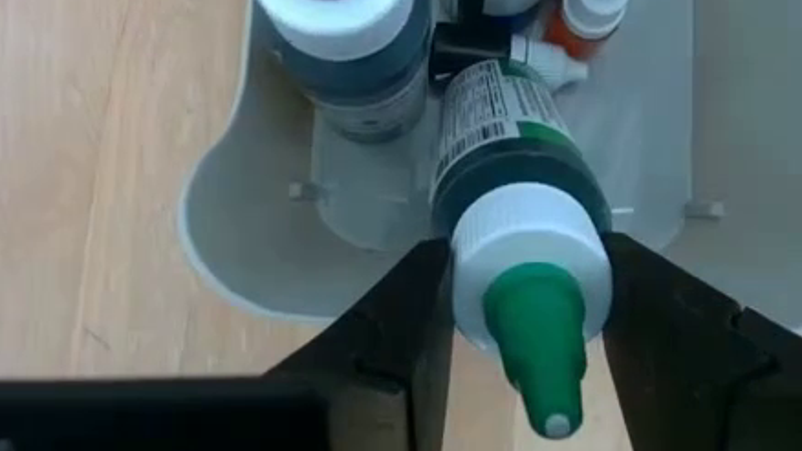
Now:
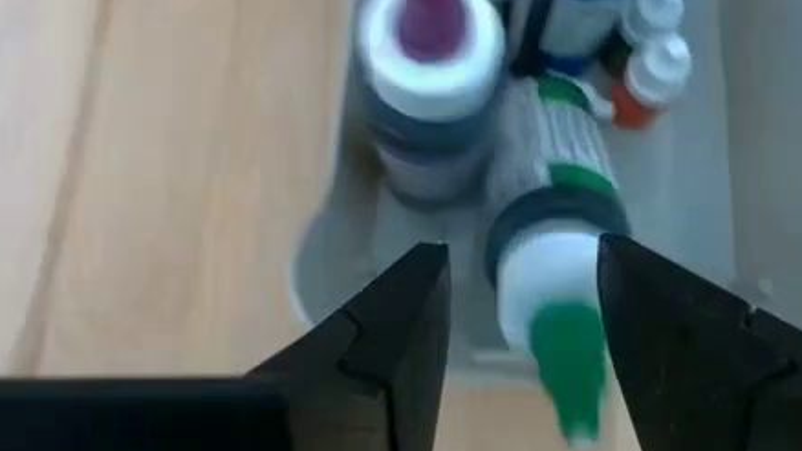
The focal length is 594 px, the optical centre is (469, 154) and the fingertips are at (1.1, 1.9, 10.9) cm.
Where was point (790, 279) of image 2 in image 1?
[741, 204]
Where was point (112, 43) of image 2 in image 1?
out of view
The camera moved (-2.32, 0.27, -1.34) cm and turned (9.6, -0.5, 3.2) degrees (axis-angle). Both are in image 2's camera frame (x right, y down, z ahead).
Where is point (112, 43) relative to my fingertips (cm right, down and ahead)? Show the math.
Match in image 1: out of view, so can't triangulate
Depth ≈ 21.7 cm
Right of the camera ≈ -13.2 cm
Down from the camera ≈ -4.1 cm
Offset = (right, down, depth) − fingertips = (-13.2, -4.1, 21.7) − (1.1, 1.9, 10.9) = (-14.3, -6.0, 10.8) cm
Is that point where the fingertips would close? no
